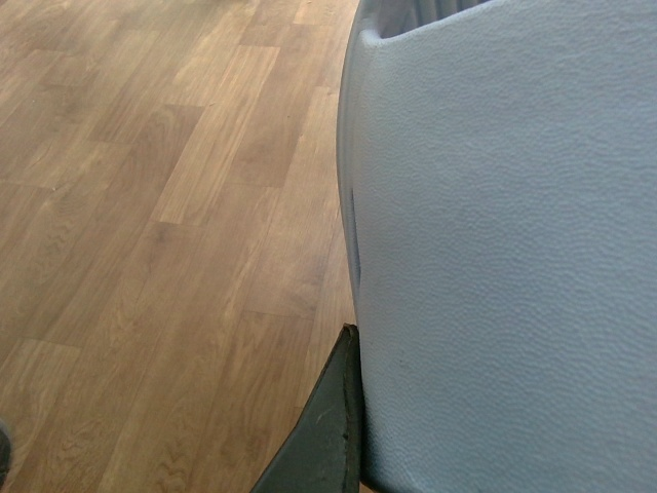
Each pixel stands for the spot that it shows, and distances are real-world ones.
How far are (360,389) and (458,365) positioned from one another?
0.018 metres

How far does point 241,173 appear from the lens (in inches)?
27.81

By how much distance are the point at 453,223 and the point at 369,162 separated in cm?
2.0

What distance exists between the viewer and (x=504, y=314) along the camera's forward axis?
0.059m

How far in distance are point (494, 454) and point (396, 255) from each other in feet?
0.110

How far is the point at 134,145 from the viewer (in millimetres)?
766

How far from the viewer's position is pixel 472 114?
0.201 ft

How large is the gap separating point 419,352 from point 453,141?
3.4cm

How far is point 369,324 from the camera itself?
77mm

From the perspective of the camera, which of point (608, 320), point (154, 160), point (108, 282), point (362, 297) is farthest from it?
point (154, 160)

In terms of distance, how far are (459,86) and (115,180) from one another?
77.6 centimetres

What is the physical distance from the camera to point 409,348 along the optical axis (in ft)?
0.223

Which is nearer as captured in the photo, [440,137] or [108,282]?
[440,137]

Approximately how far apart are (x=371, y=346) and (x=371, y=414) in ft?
0.039

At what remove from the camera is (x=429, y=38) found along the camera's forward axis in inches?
2.61

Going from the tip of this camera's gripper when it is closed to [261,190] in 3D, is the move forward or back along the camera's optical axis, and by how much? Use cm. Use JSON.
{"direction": "forward", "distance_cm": 57.9}

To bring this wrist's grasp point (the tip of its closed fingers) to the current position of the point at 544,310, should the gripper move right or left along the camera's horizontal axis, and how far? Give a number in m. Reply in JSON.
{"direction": "right", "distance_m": 0.022}

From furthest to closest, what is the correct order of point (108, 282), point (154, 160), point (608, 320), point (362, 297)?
point (154, 160)
point (108, 282)
point (362, 297)
point (608, 320)

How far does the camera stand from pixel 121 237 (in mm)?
651

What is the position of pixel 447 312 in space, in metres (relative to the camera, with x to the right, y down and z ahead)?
(0.018, 0.009, 0.063)

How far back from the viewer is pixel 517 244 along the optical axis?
0.058 meters

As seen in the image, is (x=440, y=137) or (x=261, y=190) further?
(x=261, y=190)

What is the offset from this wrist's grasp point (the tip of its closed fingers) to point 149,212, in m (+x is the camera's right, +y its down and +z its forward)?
(-0.304, -0.088, 0.573)

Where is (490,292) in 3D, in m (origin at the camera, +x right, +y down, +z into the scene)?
(0.024, 0.006, 0.060)

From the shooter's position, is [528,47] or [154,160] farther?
[154,160]

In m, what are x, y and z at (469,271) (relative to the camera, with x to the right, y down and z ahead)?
(0.021, 0.003, 0.061)

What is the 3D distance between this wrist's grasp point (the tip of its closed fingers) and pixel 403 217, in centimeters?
4.4
